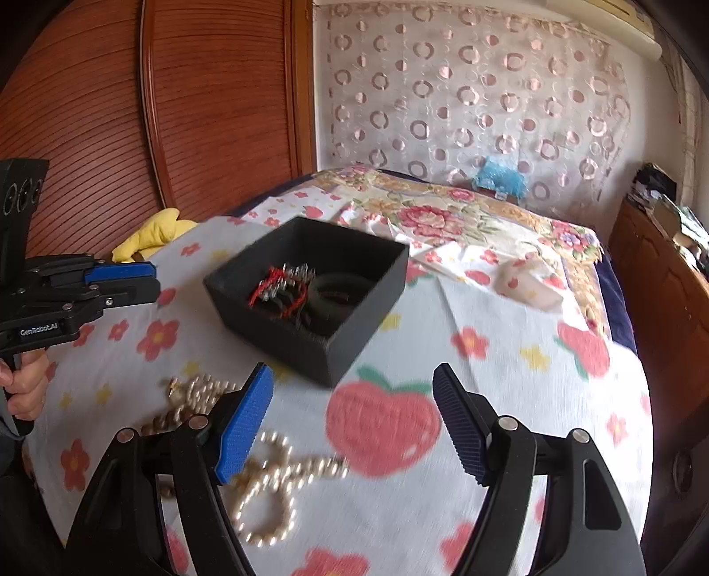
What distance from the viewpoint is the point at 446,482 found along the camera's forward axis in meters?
0.14

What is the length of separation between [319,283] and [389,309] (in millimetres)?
68

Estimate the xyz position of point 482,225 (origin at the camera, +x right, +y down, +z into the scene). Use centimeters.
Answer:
(51.8, -29.4, 98.3)

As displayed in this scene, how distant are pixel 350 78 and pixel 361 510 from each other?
2335 millimetres

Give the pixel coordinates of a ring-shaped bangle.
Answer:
(338, 288)

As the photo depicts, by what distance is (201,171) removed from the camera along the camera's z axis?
0.80m

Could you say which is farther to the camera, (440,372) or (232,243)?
(232,243)

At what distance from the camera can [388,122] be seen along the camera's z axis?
173.1cm

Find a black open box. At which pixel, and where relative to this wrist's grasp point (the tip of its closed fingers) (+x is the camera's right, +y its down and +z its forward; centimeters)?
(354, 265), offset (0.0, -6.9, 13.6)

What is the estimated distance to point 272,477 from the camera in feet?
0.42

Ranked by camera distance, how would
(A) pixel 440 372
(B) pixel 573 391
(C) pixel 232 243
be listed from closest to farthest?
(A) pixel 440 372
(B) pixel 573 391
(C) pixel 232 243

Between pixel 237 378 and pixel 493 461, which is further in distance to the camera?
pixel 237 378

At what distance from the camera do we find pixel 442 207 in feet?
3.59

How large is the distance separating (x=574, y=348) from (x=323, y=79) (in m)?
2.38

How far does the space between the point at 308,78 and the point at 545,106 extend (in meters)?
1.76

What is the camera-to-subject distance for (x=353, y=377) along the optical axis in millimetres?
200

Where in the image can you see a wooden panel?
[199, 110]

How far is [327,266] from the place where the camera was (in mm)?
282

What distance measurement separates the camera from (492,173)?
1588 mm

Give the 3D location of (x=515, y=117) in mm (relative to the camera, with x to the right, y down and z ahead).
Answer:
(1082, -1210, 1284)

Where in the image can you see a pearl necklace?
(275, 478)

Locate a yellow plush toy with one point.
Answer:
[150,233]
